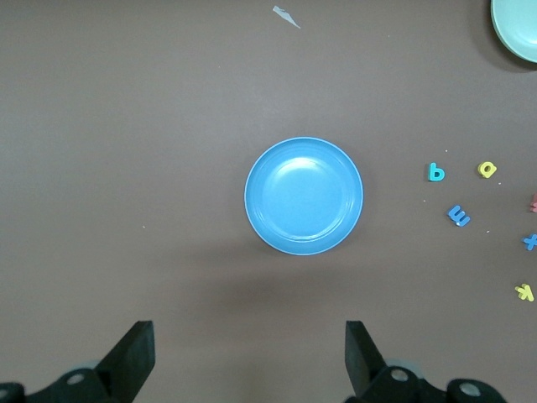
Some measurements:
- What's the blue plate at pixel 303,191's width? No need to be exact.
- 8 inches
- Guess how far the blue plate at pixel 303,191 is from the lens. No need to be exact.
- 22 inches
